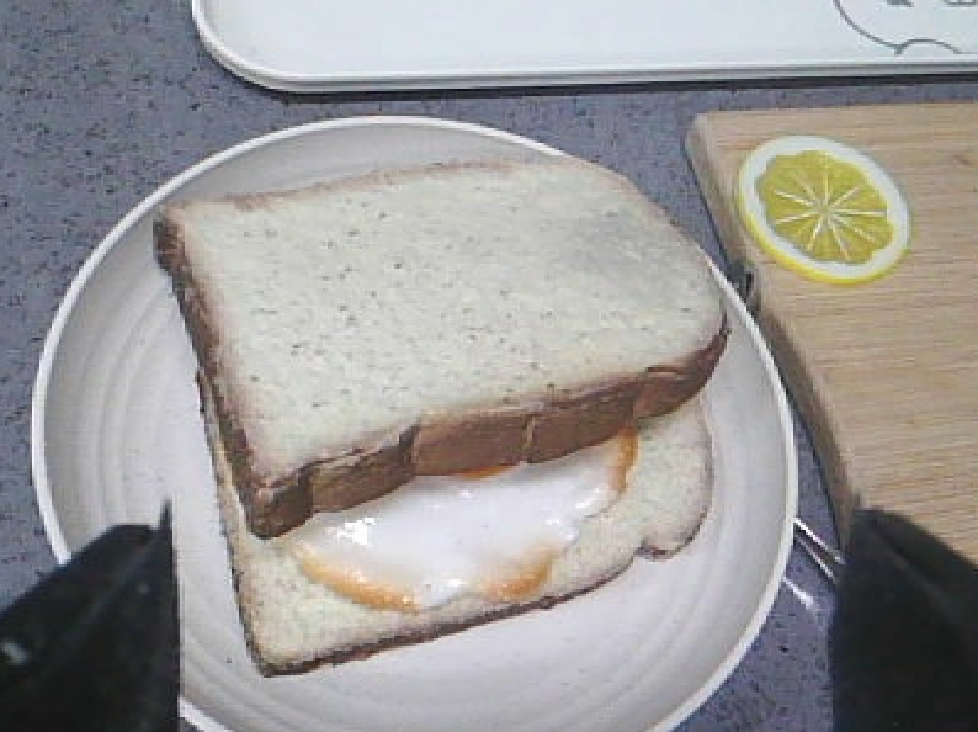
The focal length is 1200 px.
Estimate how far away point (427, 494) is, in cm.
30.4
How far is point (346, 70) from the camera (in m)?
0.41
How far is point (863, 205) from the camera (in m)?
0.40
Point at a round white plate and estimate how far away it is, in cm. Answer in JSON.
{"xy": [513, 706], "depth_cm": 29.6}
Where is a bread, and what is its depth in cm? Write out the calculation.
Location: (420, 319)
Edges: (203, 375), (685, 239)
Span in pixels = sqrt((685 - 203)**2 + (375 - 239)**2) = 501 px
Physical span ~ 13.8 cm
Depth = focal length * physical span / span in pixels = 1200 * 13.8 / 501 = 33.1 cm
